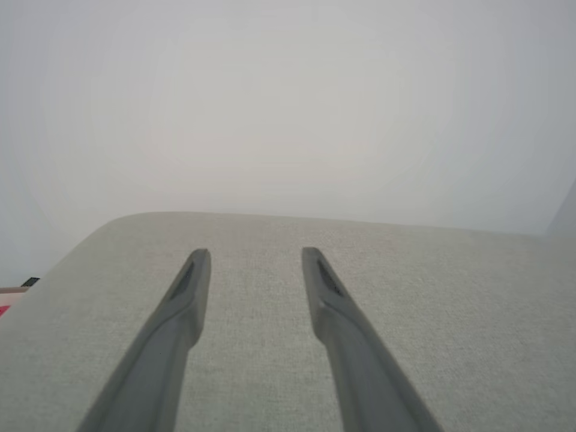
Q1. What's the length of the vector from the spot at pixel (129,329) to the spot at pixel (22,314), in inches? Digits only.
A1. 4.9

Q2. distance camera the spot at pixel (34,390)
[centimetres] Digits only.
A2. 20.2

